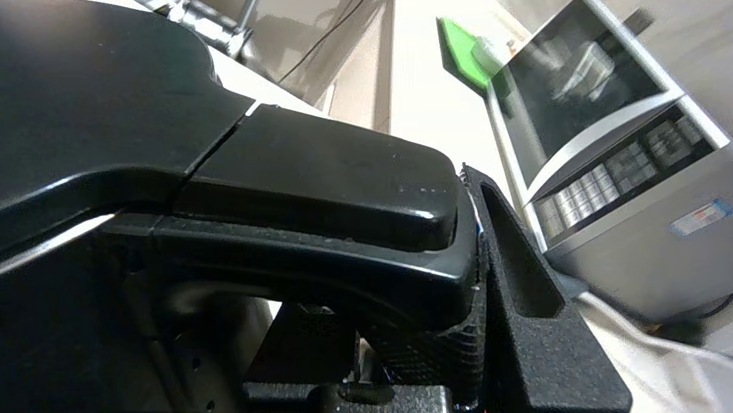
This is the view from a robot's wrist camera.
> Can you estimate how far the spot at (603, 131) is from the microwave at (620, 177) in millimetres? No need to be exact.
Roughly 75 mm.
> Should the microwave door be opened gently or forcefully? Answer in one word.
Gently
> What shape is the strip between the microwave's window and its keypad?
It is a long, curved strip, bowed like a shallow arc.
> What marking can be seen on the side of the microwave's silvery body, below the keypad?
A small white and blue sticker
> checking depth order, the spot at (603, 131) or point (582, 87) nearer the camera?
The closer one is the spot at (603, 131).
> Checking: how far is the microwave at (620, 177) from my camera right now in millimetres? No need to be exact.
I'd say 553 mm.
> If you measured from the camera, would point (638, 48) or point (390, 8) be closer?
Going with point (638, 48).
